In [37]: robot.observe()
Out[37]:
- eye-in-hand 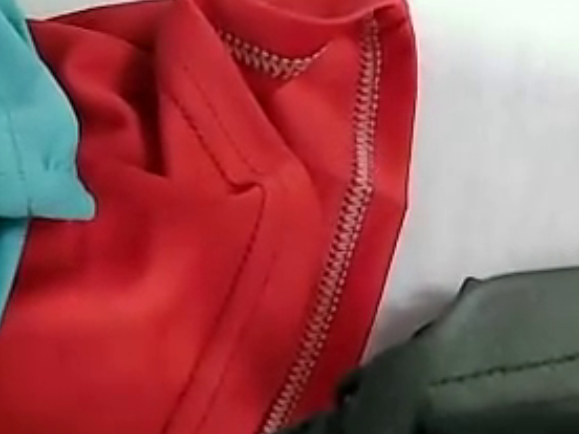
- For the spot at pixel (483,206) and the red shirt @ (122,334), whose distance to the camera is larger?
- the spot at pixel (483,206)
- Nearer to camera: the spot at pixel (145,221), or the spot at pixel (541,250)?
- the spot at pixel (145,221)
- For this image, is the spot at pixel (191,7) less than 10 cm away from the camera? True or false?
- false
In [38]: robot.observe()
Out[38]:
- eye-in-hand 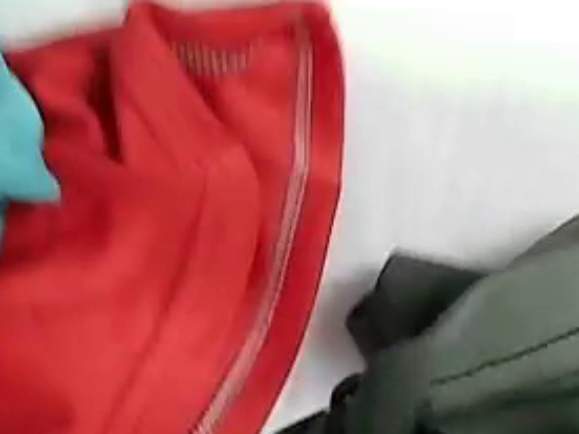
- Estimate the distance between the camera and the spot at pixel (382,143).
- 29.2 cm
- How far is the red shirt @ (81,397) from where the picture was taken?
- 23.2 cm
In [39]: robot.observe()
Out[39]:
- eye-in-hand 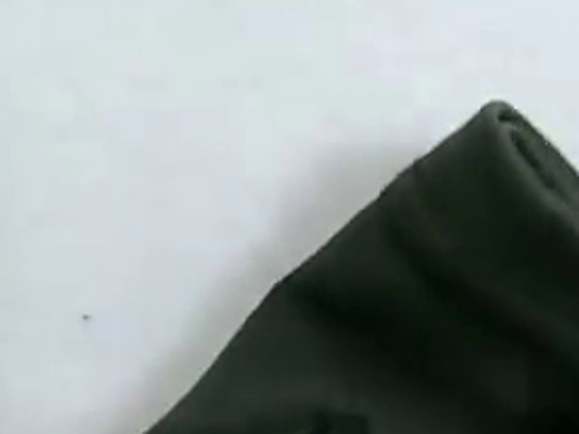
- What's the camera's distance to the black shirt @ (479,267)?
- 12.6 cm
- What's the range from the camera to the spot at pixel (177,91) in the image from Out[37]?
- 23.5 cm
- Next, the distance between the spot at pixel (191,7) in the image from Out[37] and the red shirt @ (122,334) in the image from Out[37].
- 7.9 cm
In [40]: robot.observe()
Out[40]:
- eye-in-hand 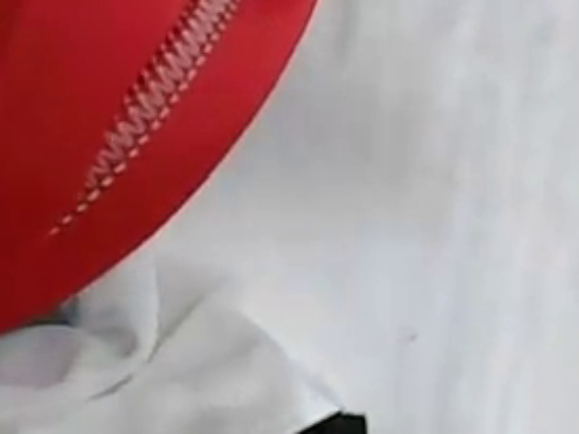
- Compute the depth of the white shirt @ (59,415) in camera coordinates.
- 15.1 cm
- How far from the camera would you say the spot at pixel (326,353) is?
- 19.7 cm
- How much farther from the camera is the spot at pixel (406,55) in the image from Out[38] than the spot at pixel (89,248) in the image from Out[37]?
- 7.5 cm
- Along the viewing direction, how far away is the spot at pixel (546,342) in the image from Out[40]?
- 18.7 cm
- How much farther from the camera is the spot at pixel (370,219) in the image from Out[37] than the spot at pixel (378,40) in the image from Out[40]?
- 5.6 cm
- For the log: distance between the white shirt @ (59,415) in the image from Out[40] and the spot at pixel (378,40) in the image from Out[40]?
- 9.2 cm
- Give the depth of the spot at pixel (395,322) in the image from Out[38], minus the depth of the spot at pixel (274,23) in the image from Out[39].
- 10.5 cm
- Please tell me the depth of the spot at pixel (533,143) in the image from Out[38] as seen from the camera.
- 28.4 cm
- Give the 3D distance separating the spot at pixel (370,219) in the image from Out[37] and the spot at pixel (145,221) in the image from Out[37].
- 5.9 cm
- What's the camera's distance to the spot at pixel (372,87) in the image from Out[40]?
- 19.0 cm
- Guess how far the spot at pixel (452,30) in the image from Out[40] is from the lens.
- 18.5 cm
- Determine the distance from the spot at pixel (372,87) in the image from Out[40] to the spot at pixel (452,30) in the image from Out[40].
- 1.9 cm
